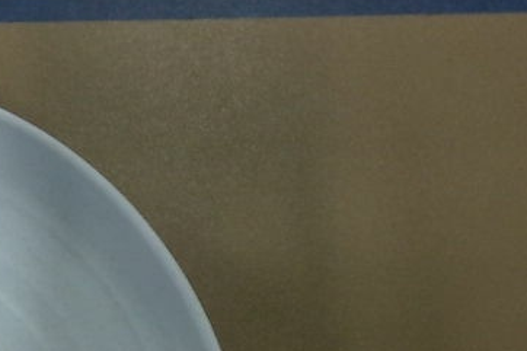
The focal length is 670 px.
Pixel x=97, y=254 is 1.9 cm above the table.
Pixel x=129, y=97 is 0.0 cm above the table.
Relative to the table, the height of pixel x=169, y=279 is 2.9 cm.
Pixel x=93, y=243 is 2.0 cm above the table.
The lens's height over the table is 18.6 cm.
